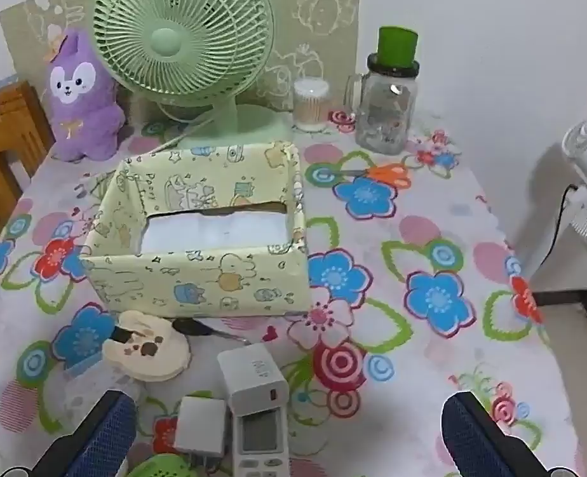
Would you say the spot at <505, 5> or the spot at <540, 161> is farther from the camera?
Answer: The spot at <540, 161>
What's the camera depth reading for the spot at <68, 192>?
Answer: 522 millimetres
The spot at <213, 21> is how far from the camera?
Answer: 339 millimetres
